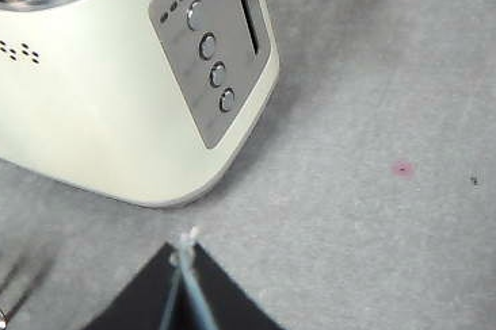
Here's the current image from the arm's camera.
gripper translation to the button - 2 mm to the right; 21 mm up; 175 mm forward
